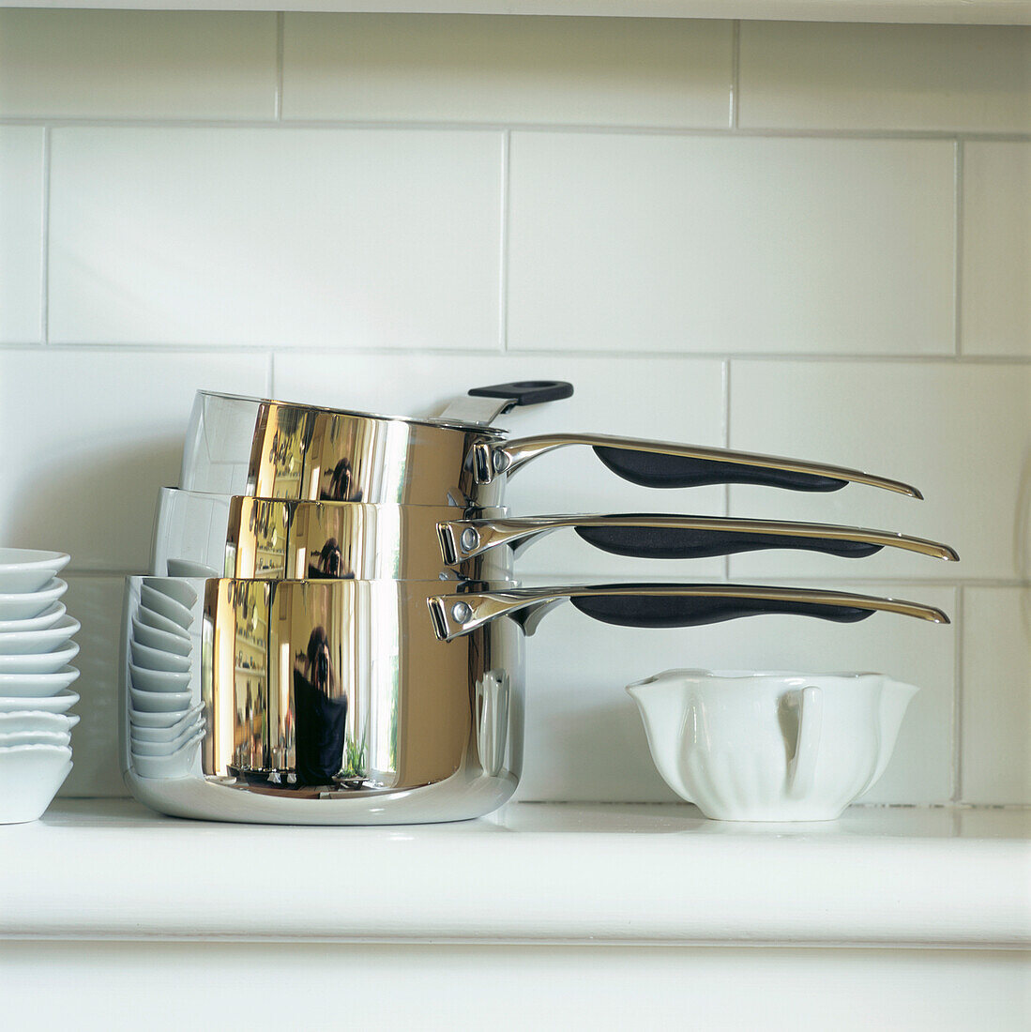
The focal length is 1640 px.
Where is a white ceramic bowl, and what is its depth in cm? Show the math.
Position in the image: (771, 738)
Endpoints: (649, 738), (895, 740)
Apparent size = √((895 - 649)² + (740 - 738)²) = 246 px
True size ≈ 11.6 cm
Distance = focal length × true size / apparent size = 1640 × 11.6 / 246 = 77.3 cm
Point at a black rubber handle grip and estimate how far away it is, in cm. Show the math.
Position in the image: (700, 609)
Endpoints: (569, 600), (871, 611)
Apparent size = √((871 - 569)² + (611 - 600)²) = 302 px
True size ≈ 14.2 cm
Distance = focal length × true size / apparent size = 1640 × 14.2 / 302 = 77.1 cm
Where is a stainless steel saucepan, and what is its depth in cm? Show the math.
Position in the image: (363, 689)
Endpoints: (122, 725), (933, 608)
Apparent size = √((933 - 122)² + (725 - 608)²) = 819 px
True size ≈ 37.4 cm
Distance = focal length × true size / apparent size = 1640 × 37.4 / 819 = 74.9 cm
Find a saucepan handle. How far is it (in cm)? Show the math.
Position in the image: (661, 605)
Endpoints: (431, 609), (938, 609)
Apparent size = 938 - 431 = 507 px
True size ≈ 23.6 cm
Distance = focal length × true size / apparent size = 1640 × 23.6 / 507 = 76.3 cm
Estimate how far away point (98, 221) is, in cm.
90.9
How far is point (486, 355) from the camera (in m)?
0.907
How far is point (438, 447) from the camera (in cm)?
77.0
